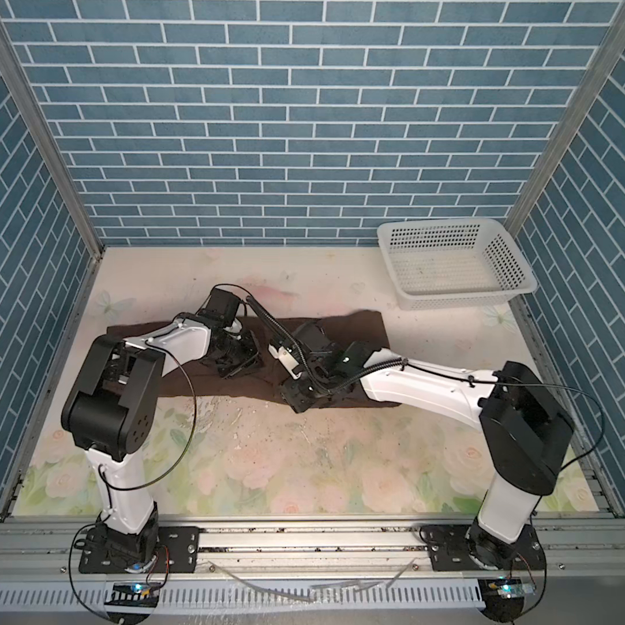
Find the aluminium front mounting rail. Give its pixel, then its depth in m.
(41, 550), 0.766 m
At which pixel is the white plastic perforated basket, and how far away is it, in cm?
(438, 264), 120.0 cm
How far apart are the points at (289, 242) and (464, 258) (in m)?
0.504
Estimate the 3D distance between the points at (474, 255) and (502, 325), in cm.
23.5
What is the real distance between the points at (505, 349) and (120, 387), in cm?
91.1
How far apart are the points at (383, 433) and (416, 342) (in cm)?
24.9
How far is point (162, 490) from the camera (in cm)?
81.7
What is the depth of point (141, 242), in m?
1.267
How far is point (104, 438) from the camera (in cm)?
50.3
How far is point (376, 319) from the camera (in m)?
1.040
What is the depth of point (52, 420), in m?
0.909
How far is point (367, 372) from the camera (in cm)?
59.0
